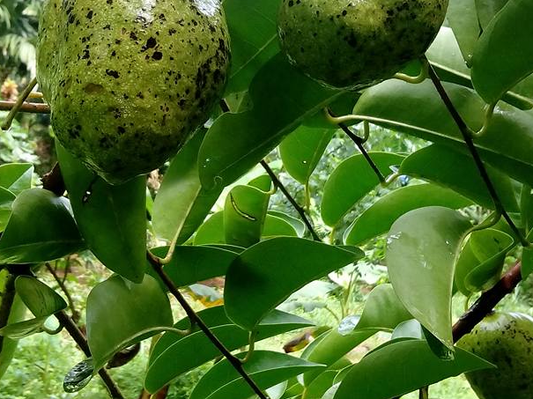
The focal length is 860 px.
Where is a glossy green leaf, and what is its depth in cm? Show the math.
Location: (203, 349)
Opposite edges: (148, 365), (307, 319)
Apparent size = √((307 − 148)² + (365 − 319)²) = 166 px
Real size ≈ 9.9 cm
Distance from the camera = focal length × real size / apparent size = 860 × 9.9 / 166 = 51.3 cm
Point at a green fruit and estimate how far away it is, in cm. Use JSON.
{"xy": [130, 58], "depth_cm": 31.8}
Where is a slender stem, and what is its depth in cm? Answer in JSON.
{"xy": [229, 355], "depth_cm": 47.6}
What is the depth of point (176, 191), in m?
0.491
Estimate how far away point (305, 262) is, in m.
0.447
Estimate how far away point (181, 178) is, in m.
0.492
